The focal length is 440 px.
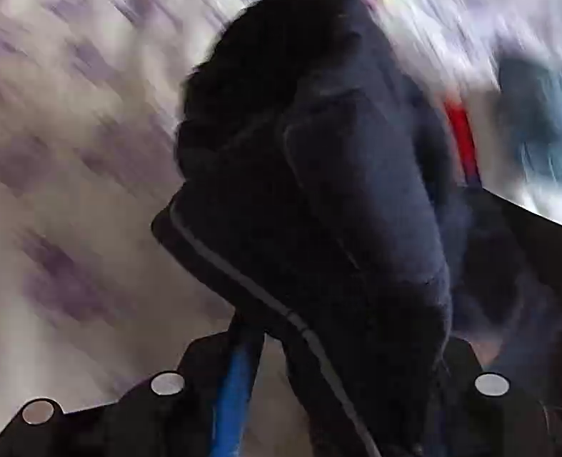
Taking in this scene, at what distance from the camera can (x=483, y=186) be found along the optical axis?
1.404ft

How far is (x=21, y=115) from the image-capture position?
0.773ft

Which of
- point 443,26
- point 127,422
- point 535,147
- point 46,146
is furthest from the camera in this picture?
point 443,26

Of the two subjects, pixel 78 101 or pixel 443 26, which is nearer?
pixel 78 101

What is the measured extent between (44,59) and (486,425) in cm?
32.5

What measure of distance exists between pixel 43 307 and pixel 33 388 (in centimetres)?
4.1

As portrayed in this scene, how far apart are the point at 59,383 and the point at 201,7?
1.147 ft

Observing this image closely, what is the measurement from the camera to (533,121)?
38.7 centimetres

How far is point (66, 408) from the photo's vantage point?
6.74 inches

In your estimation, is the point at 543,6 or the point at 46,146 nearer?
the point at 46,146

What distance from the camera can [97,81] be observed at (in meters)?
0.280

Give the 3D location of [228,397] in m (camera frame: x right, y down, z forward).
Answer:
(-0.011, 0.034, 0.083)

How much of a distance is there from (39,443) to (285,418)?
175mm

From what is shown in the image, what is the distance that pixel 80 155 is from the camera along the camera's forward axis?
24.6cm

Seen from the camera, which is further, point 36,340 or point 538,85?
point 538,85

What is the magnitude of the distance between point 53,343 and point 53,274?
36 millimetres

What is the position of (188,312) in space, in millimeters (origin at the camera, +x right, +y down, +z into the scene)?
(-50, 45, 231)

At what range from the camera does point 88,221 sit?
22.8cm

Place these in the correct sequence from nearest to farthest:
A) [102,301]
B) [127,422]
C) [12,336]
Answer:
[127,422]
[12,336]
[102,301]

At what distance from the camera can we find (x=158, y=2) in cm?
35.7

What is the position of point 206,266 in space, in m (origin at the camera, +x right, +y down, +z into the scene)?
(-0.018, 0.009, 0.103)

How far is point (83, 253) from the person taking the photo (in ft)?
0.712

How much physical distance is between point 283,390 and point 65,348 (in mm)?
115
